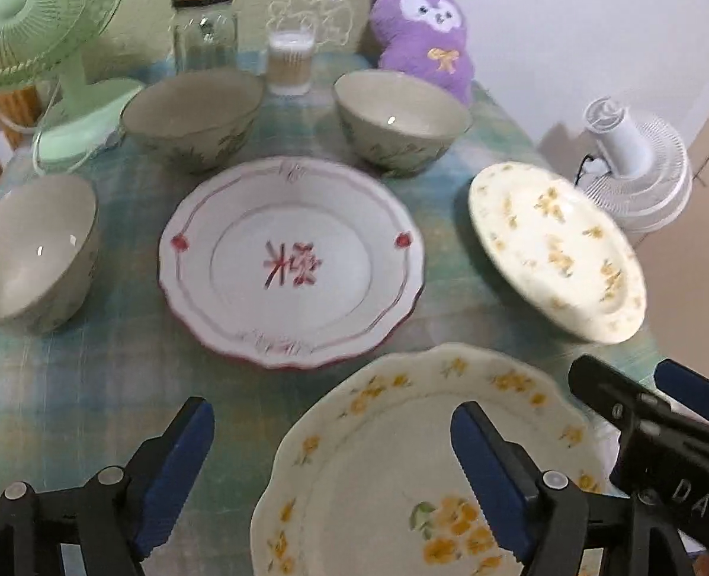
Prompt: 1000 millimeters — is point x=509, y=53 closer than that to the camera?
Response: Yep

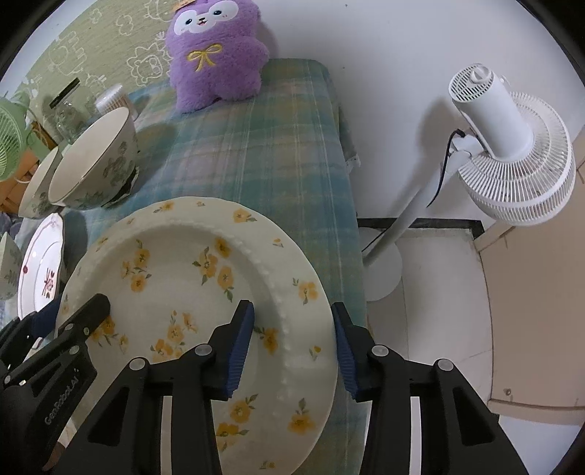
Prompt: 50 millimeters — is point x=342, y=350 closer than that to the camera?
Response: Nope

